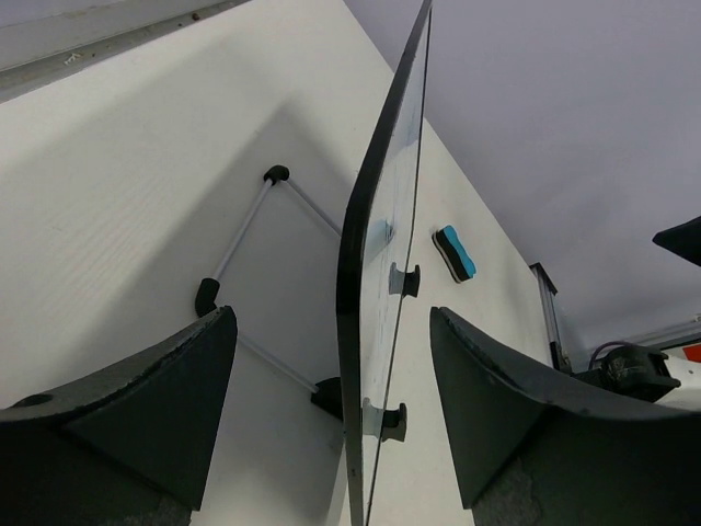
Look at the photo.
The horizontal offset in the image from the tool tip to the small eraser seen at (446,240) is one hundred twenty-three millimetres to the right.
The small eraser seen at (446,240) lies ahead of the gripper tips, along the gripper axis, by two hundred eighty-nine millimetres.
